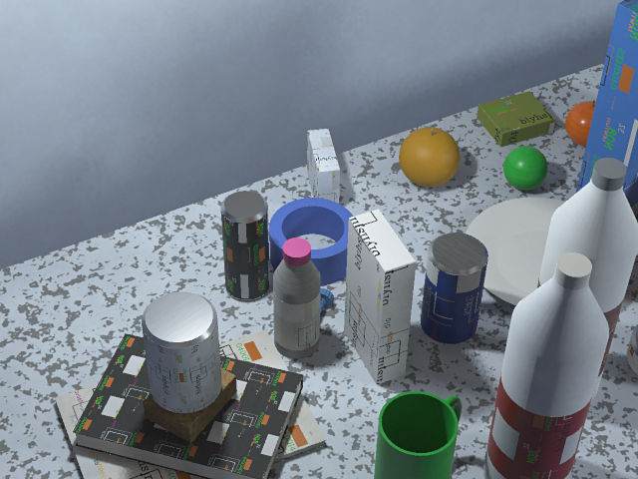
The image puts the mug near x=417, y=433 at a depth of 1.21m.
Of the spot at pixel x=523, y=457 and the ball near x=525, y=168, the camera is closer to the spot at pixel x=523, y=457.
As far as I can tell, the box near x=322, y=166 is 1.47m from the camera.
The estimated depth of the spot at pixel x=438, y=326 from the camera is 1.34m.
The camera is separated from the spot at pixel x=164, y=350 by 1.14m.
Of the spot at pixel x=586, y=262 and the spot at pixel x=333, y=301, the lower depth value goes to the spot at pixel x=586, y=262.
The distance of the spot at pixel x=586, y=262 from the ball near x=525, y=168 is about 0.51m.
